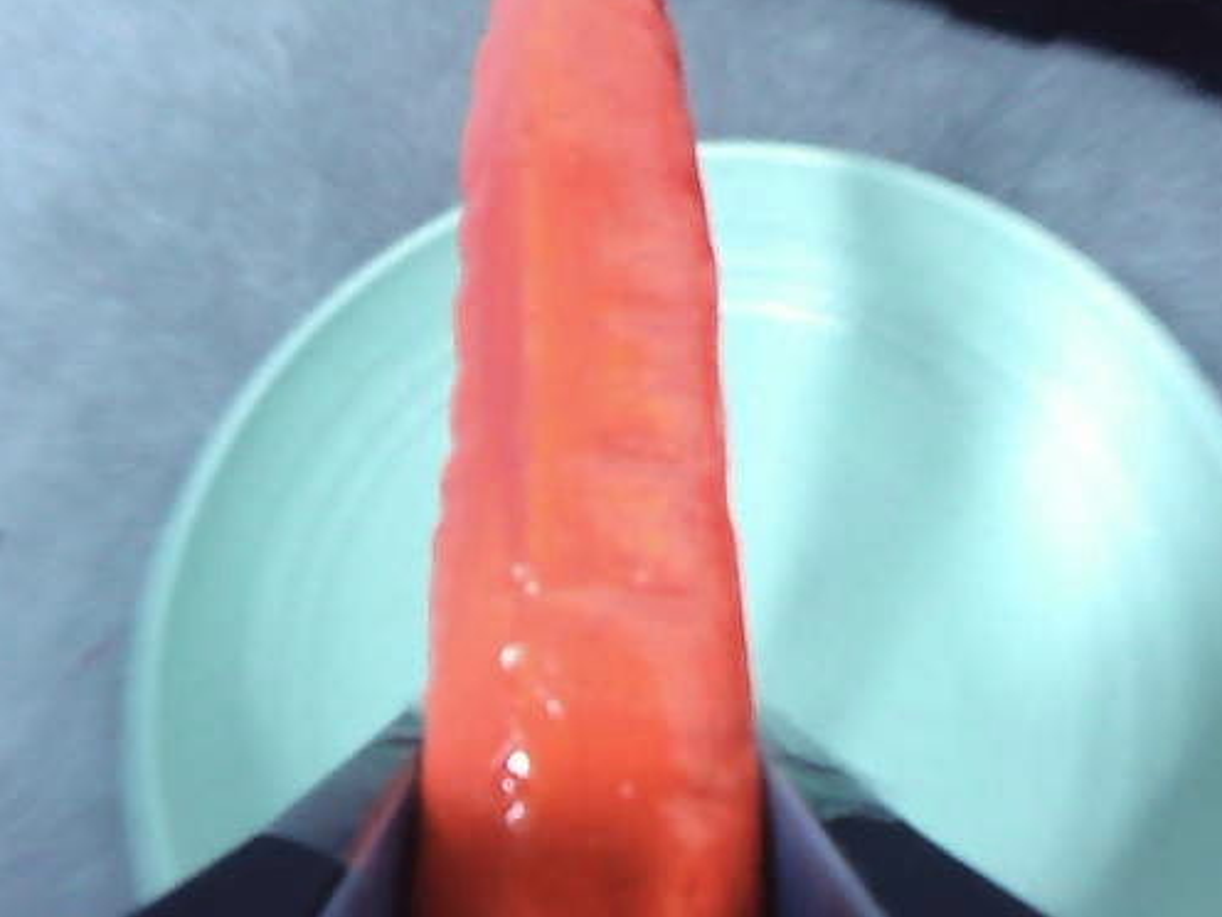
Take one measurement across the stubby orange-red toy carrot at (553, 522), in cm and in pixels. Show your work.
Real size ≈ 2.9 cm
Endpoints: (442, 522), (730, 522)
Apparent size = 730 - 442 = 288 px
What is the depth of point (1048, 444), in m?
0.209
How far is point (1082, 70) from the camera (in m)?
0.252
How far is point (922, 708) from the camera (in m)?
0.206
